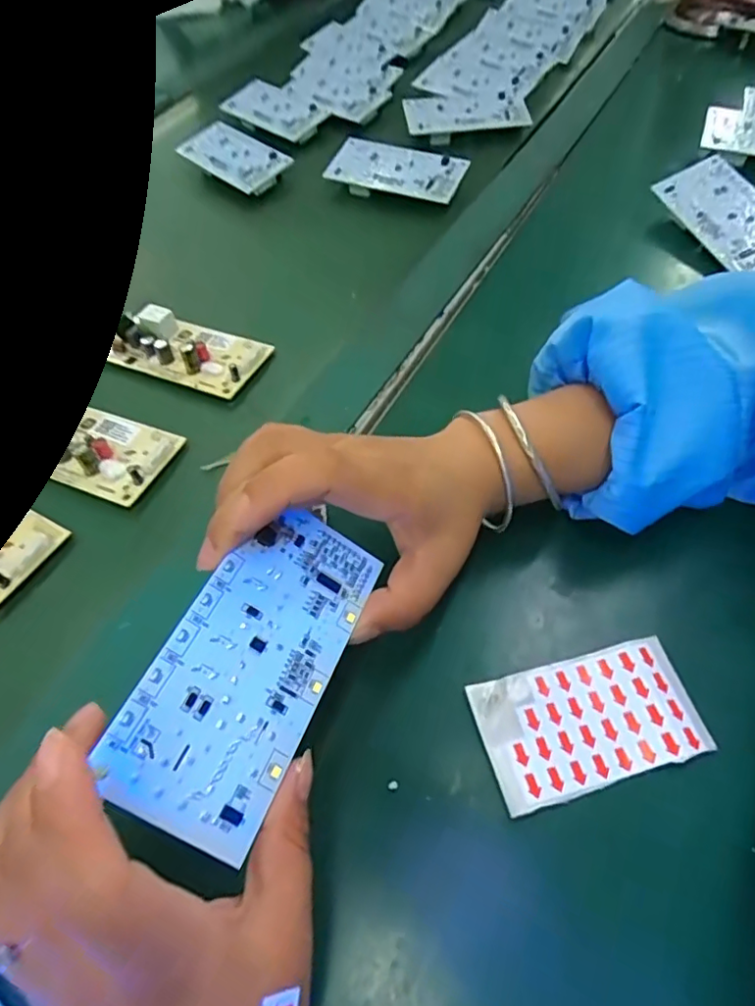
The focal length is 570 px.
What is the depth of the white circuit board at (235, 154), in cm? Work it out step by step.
Opposite edges: (190, 138), (276, 182)
Actual size ≈ 8.9 cm
Size in the image = √((276 - 190)² + (182 - 138)²) = 97 px
Depth = focal length × actual size / size in the image = 570 × 8.9 / 97 = 52.3 cm
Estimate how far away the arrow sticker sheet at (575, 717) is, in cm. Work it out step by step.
Opposite edges: (486, 755), (684, 687)
Actual size ≈ 9.0 cm
Size in the image = √((684 - 486)² + (755 - 687)²) = 209 px
Depth = focal length × actual size / size in the image = 570 × 9.0 / 209 = 24.5 cm
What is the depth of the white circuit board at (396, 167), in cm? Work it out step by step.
Opposite edges: (330, 161), (459, 186)
Actual size ≈ 11.1 cm
Size in the image = √((459 - 330)² + (186 - 161)²) = 131 px
Depth = focal length × actual size / size in the image = 570 × 11.1 / 131 = 48.3 cm
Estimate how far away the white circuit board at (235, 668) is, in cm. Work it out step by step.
Opposite edges: (320, 519), (156, 829)
Actual size ≈ 12.2 cm
Size in the image = √((320 - 156)² + (829 - 519)²) = 351 px
Depth = focal length × actual size / size in the image = 570 × 12.2 / 351 = 19.8 cm
